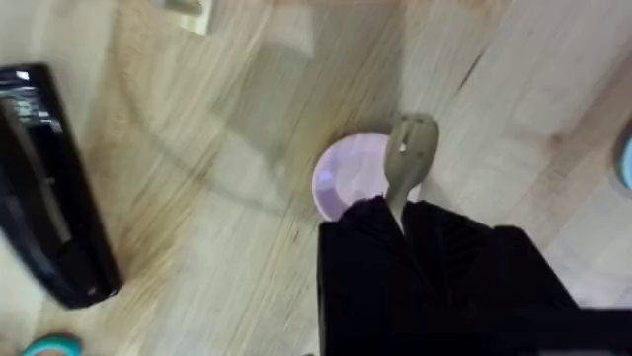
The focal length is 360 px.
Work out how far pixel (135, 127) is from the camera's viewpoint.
~25.7 cm
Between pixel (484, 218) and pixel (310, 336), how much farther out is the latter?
~4.4 cm
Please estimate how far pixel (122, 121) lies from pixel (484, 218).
~28.2 cm
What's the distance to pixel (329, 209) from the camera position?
~27.0 cm
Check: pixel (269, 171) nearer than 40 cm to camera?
yes
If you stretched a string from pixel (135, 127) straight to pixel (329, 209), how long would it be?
~15.2 cm
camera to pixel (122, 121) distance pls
~25.5 cm
